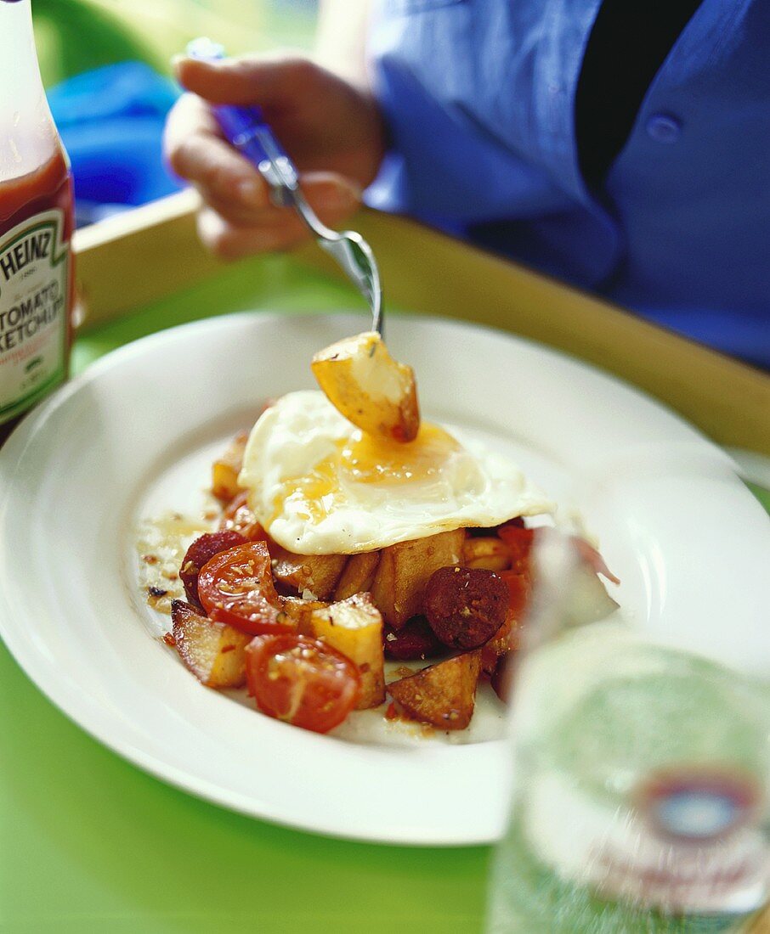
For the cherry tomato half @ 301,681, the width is 37 millimeters.
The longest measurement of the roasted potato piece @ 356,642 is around 35 millimeters.
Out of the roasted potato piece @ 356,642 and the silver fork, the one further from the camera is the silver fork.
